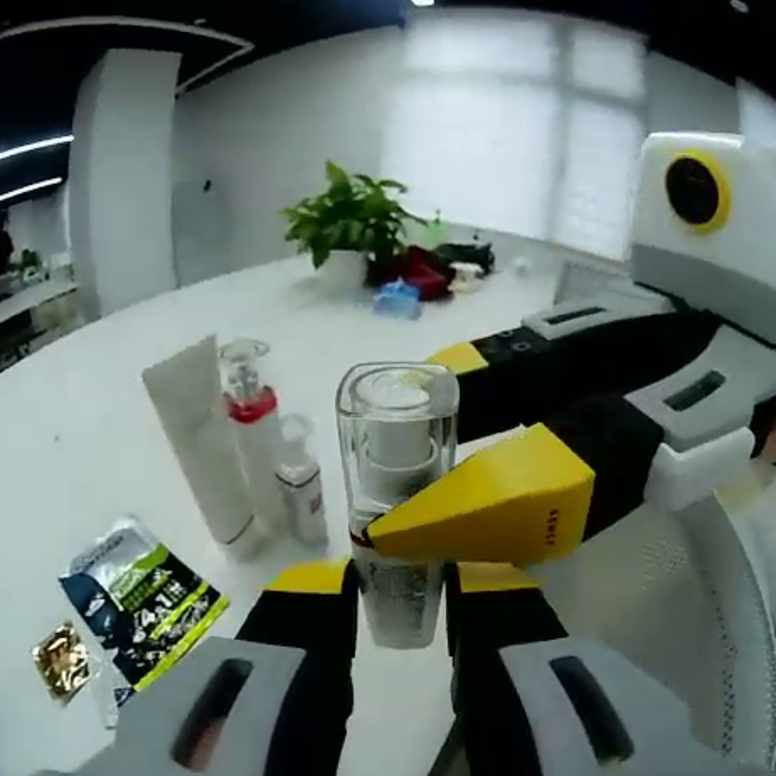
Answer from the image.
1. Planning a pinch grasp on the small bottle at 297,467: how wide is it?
I'd say 1.2 in.
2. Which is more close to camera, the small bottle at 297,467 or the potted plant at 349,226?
The small bottle is closer to the camera.
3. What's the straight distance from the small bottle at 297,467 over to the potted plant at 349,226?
I get 29.8 in.
